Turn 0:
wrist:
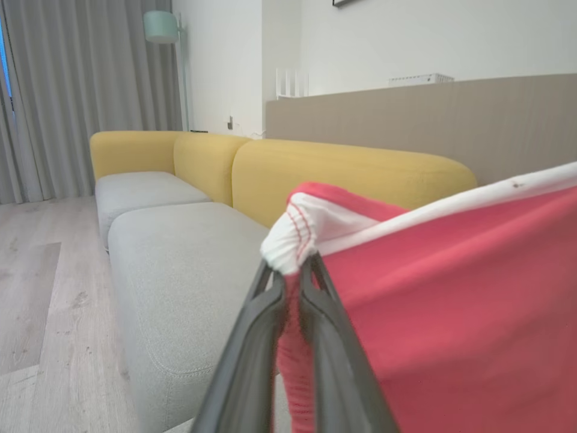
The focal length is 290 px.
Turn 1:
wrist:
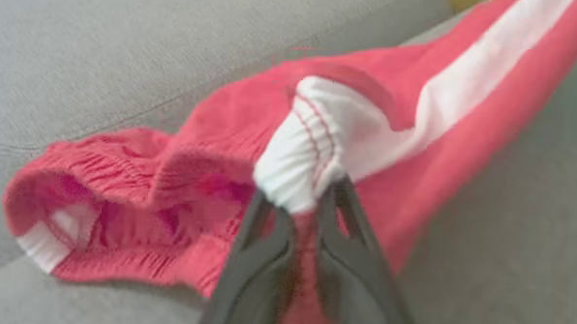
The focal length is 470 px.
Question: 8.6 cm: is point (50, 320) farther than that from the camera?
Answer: yes

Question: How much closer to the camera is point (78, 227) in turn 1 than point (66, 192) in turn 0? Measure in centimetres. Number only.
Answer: 270

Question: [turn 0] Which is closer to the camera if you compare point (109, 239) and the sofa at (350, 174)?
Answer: sofa at (350, 174)

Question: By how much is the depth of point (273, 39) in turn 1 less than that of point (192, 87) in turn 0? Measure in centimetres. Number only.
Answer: 244

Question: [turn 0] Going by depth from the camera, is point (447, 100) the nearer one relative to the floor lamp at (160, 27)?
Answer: yes

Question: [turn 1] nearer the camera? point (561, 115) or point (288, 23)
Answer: point (561, 115)

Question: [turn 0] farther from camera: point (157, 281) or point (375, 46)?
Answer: point (375, 46)

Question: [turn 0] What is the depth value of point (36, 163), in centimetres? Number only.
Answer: 271

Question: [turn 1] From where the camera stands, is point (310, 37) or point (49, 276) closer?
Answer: point (49, 276)

